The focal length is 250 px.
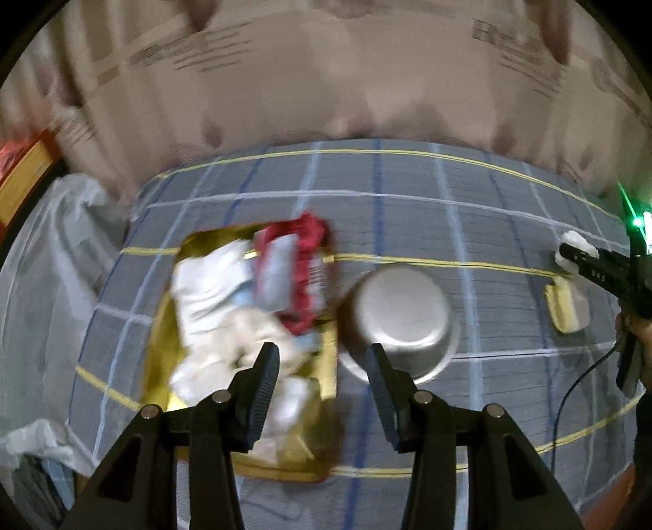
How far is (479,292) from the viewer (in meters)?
0.240

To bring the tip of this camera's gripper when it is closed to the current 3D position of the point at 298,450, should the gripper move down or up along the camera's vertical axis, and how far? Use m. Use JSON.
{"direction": "down", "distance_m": 0.113}

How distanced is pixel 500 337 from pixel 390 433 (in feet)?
0.709

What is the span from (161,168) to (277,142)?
293mm

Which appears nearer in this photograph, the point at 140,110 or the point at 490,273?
the point at 490,273

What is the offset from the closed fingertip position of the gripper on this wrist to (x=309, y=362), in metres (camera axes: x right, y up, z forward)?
(-0.011, -0.041, 0.092)

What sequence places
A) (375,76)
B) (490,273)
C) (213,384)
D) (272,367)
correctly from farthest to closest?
(375,76)
(490,273)
(213,384)
(272,367)

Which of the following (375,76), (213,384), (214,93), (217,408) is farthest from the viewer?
(214,93)

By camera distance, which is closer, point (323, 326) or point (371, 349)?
point (371, 349)

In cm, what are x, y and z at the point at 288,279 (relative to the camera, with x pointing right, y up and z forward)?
(-2.6, 0.1, 19.7)

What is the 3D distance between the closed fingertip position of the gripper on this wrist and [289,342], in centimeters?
6.2

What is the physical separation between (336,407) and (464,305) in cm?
16.8

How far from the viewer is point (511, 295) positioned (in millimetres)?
232

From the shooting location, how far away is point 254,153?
424 millimetres

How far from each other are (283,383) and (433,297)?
0.145 m

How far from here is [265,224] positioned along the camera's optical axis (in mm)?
254

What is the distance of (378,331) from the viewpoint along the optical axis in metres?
0.193

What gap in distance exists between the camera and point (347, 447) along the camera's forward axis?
179 millimetres

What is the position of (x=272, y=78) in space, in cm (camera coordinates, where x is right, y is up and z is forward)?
(-7.9, 32.8, 30.1)

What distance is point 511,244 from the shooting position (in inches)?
10.56

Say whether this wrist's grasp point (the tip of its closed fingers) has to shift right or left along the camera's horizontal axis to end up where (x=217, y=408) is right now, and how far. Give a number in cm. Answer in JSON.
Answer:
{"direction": "left", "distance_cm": 3.4}

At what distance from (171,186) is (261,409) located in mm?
500

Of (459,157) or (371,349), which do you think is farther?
(459,157)

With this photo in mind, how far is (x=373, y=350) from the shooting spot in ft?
0.365

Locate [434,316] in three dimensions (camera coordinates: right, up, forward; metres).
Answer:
(0.095, -0.030, 0.194)

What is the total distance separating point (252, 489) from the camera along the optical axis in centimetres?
15.9

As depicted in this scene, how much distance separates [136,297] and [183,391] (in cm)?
19.1
